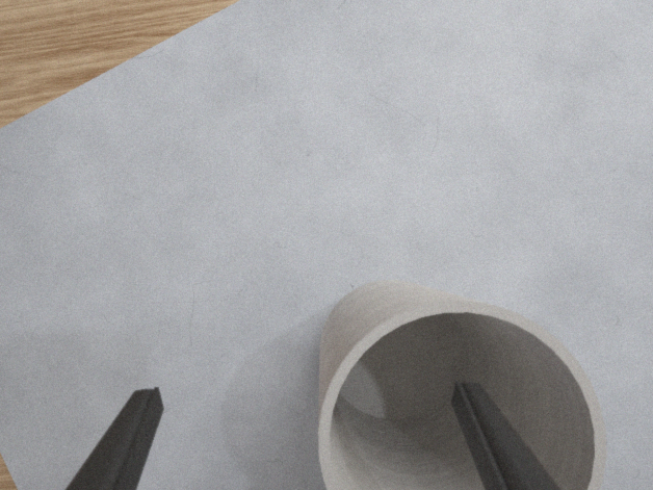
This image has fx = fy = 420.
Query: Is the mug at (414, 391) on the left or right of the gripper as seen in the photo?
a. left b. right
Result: b. right
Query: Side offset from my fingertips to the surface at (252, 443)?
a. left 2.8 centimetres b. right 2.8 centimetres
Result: a. left 2.8 centimetres
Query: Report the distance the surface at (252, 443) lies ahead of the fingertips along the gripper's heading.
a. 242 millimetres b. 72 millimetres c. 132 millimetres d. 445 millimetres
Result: b. 72 millimetres
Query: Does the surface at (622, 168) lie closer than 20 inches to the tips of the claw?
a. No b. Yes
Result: b. Yes
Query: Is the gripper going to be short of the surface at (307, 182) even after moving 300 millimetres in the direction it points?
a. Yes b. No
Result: b. No
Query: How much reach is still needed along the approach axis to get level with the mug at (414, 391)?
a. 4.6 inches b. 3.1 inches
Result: b. 3.1 inches
